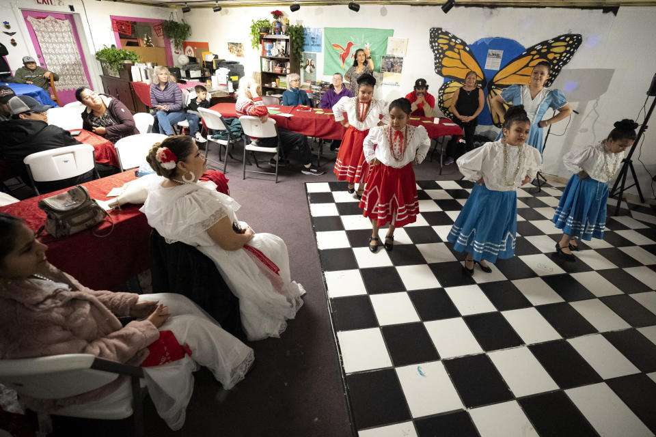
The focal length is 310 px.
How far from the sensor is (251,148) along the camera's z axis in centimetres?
421

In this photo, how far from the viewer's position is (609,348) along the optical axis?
2127mm

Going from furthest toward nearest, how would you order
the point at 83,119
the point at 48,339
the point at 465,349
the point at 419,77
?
the point at 419,77
the point at 83,119
the point at 465,349
the point at 48,339

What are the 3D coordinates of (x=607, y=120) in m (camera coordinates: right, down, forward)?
(4.01, -1.40, 4.39)

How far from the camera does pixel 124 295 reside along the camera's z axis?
1.48m

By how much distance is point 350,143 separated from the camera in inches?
152

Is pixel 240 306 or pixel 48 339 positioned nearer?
pixel 48 339

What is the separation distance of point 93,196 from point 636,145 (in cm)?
630

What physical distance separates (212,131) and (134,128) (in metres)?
1.56

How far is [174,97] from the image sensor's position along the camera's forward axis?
5242mm

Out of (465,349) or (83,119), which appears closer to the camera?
(465,349)

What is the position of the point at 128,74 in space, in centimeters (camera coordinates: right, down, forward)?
(-464, -336, 713)

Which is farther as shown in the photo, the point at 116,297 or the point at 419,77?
the point at 419,77

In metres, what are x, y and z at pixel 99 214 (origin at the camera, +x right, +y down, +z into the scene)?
(-1.27, -0.02, 1.71)

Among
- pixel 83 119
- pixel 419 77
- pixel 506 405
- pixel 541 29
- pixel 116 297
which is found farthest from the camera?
pixel 419 77

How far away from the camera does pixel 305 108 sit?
5051 millimetres

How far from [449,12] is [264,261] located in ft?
18.6

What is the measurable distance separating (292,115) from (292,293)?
3055mm

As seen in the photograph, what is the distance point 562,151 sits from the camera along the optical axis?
4.85 m

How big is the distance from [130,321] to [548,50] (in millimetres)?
6162

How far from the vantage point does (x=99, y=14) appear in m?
7.81

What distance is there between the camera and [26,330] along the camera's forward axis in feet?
3.30

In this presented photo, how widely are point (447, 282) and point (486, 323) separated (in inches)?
18.1
